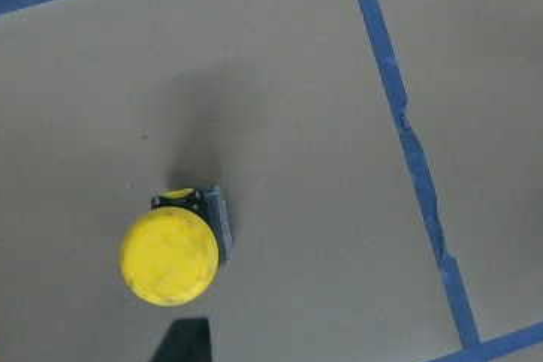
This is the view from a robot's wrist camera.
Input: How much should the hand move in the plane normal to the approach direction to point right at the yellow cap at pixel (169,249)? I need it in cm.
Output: 9.1 to the left, 2.2 down
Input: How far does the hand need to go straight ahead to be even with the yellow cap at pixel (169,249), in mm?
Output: 115
